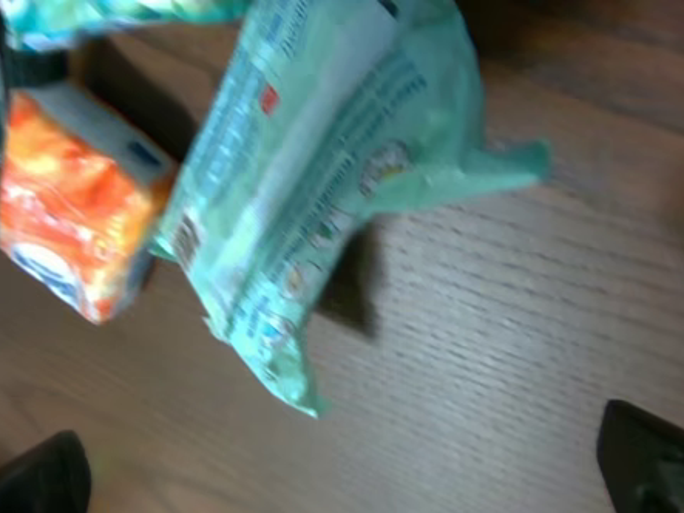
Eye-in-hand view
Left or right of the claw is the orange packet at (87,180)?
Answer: left
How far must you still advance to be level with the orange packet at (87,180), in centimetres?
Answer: 7.9 centimeters
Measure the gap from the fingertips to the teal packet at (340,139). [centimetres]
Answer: 6.1 centimeters
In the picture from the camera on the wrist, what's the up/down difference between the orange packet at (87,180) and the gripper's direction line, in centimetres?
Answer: up by 3.4 centimeters
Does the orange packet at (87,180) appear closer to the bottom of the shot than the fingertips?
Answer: no
